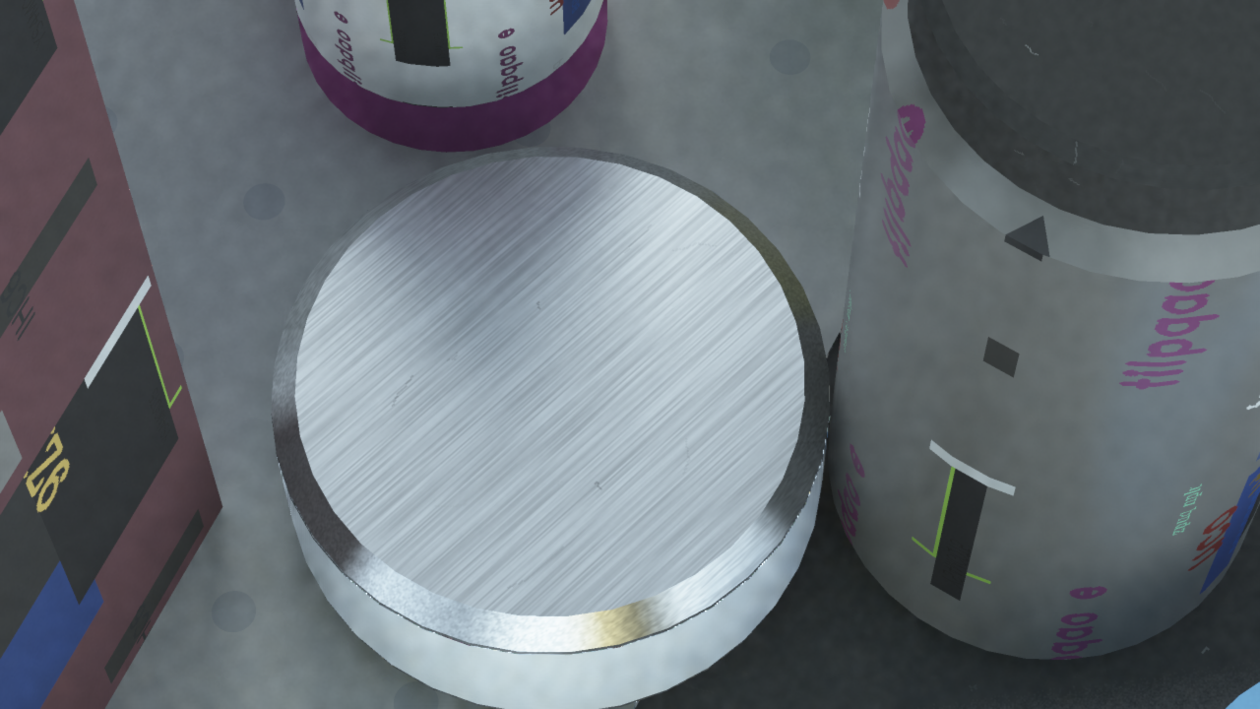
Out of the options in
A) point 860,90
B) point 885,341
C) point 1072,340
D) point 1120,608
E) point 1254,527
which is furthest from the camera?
point 860,90

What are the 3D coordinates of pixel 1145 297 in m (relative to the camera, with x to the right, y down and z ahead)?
(0.062, -0.007, 0.389)

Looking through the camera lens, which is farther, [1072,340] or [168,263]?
[168,263]

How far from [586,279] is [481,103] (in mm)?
51

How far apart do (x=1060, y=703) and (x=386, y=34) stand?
0.150m

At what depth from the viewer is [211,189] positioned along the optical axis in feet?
1.778

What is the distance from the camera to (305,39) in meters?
0.543

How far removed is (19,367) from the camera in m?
0.411

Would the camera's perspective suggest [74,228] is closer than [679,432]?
Yes

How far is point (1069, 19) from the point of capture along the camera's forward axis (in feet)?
1.241

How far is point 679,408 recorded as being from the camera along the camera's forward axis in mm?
485

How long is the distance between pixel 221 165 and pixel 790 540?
124 mm

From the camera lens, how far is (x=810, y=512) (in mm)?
496

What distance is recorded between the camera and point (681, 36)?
1.820ft

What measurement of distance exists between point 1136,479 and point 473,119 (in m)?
0.147

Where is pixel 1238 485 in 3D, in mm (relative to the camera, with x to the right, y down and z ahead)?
(86, 19, 458)

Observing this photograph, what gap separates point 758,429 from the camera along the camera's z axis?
484 mm
